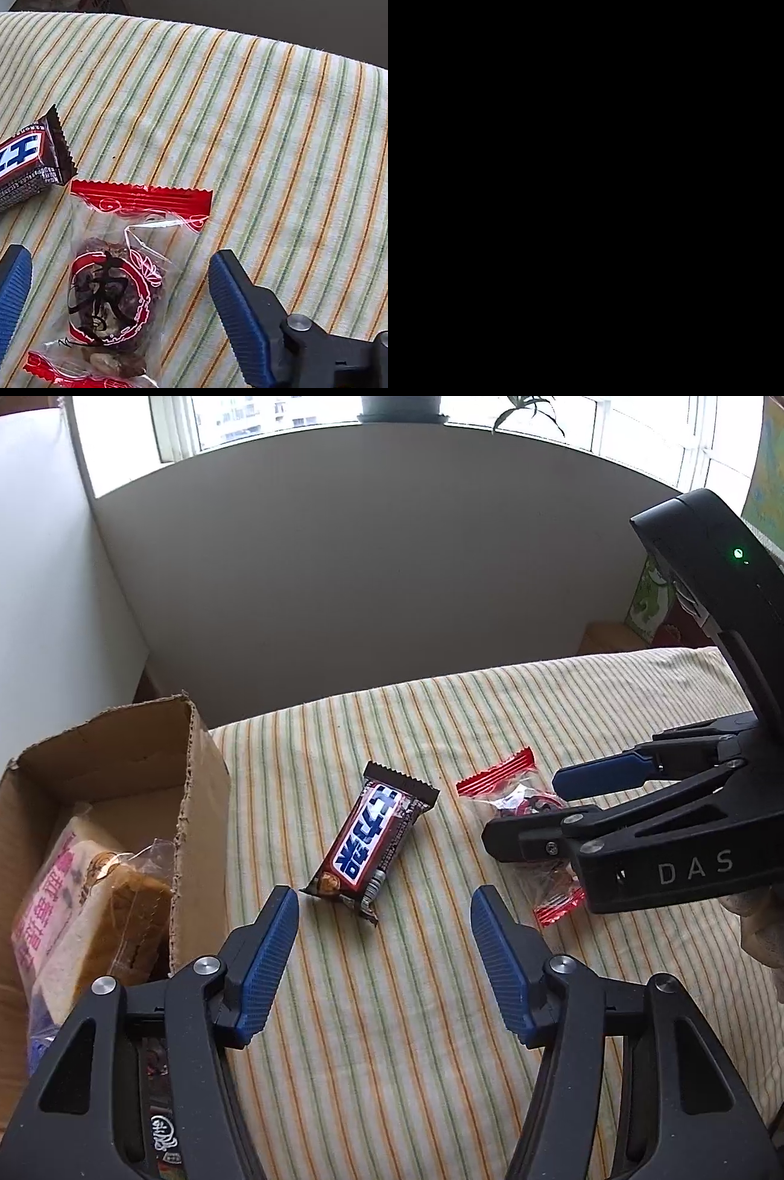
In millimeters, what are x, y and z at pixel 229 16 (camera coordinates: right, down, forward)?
(92, -369, 658)

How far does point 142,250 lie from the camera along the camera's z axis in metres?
0.114

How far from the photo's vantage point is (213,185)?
142 millimetres

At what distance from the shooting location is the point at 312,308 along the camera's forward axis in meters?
0.123

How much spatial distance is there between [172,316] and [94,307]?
0.035 m

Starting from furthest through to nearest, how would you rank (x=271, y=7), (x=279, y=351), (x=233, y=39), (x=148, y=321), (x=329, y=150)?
(x=271, y=7) > (x=233, y=39) > (x=329, y=150) > (x=148, y=321) > (x=279, y=351)

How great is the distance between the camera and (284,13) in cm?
59.5

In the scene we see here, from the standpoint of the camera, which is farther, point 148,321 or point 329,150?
point 329,150

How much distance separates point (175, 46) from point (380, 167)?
4.54 inches

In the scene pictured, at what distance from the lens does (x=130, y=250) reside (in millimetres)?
113

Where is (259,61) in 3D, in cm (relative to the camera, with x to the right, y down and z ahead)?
(3.4, -6.2, 15.5)

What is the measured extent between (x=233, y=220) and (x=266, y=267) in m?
0.023

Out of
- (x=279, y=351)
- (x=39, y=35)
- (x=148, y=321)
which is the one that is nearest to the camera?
(x=279, y=351)

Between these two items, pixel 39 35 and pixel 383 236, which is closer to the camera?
pixel 383 236

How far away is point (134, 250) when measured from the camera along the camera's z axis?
114mm

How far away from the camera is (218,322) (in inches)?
4.96

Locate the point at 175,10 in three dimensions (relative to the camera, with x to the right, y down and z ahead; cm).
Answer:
(-2.4, -40.7, 68.9)

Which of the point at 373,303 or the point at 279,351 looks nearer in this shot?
the point at 279,351

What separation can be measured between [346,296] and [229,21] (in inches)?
26.88

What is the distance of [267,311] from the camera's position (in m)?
0.087

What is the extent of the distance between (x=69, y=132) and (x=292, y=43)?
2.112ft

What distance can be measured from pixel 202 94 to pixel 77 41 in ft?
0.280

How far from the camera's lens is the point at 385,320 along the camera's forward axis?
117mm
